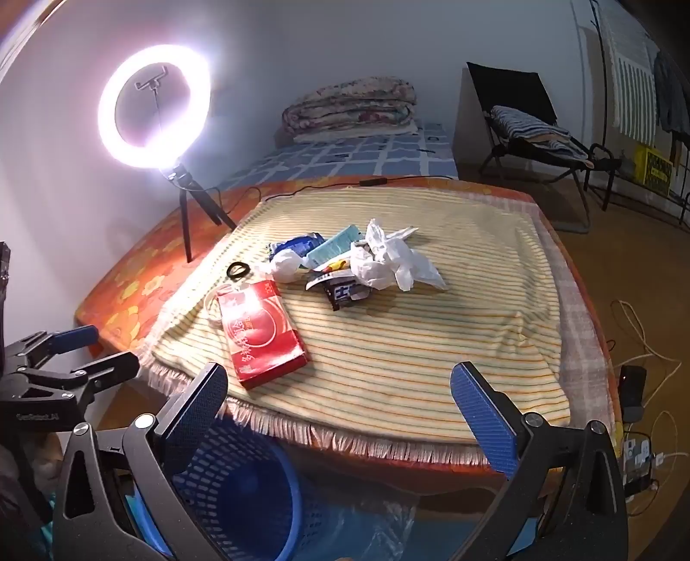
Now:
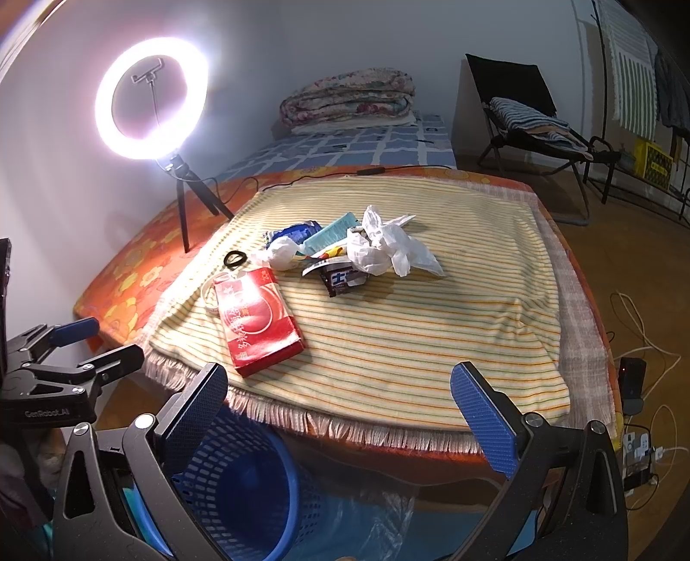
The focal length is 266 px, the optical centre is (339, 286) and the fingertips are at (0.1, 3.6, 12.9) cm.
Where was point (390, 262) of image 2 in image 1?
[393, 276]
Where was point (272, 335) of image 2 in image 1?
[276, 349]
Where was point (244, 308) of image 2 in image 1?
[248, 321]
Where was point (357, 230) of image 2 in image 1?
[360, 244]
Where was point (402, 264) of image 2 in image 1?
[405, 279]
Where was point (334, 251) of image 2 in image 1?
[338, 265]
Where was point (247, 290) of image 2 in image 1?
[250, 302]
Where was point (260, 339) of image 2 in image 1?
[264, 352]
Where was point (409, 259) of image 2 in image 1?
[412, 273]
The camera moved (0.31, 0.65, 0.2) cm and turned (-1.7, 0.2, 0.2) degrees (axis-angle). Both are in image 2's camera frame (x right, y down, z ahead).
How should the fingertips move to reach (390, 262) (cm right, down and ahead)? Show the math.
Same point in image 1: (393, 276)
Lens distortion: small
Corrected for the turn = (393, 276) rotated by (1.7, -0.2, -0.2) degrees = (392, 268)
Shift in y = 268 − 262 = 6 px, too small to triangulate
Depth ≈ 28.4 cm
Right of the camera = (x − centre x) × depth / focal length = (390 − 339) × 28.4 / 266 = 5.4 cm
Down from the camera = (y − centre y) × depth / focal length = (262 − 286) × 28.4 / 266 = -2.6 cm
From the fingertips = (right, down, depth) − fingertips = (5.4, -2.6, 28.4) − (0.1, 3.6, 12.9) = (5.3, -6.2, 15.5) cm
Would the fingertips close on that exact spot? no
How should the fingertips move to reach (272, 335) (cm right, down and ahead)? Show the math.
Same point in image 1: (276, 349)
Lens distortion: small
Corrected for the turn = (276, 349) rotated by (1.7, -0.2, -0.2) degrees = (276, 341)
Shift in y = 341 − 335 = 6 px, too small to triangulate
Depth ≈ 27.3 cm
Right of the camera ≈ -7.1 cm
Down from the camera ≈ 5.2 cm
From the fingertips = (right, down, depth) − fingertips = (-7.1, 5.2, 27.3) − (0.1, 3.6, 12.9) = (-7.2, 1.6, 14.4) cm
Would the fingertips close on that exact spot? no
